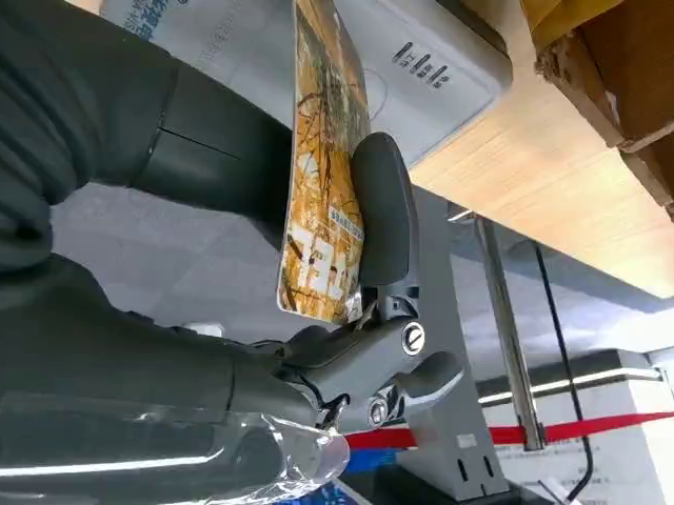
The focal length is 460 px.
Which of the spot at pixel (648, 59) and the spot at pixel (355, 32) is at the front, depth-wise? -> The spot at pixel (648, 59).
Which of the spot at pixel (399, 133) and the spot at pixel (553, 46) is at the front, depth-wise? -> The spot at pixel (553, 46).
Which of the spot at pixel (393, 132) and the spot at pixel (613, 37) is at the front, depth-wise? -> The spot at pixel (613, 37).
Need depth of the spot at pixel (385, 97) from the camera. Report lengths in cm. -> About 15.8 cm.
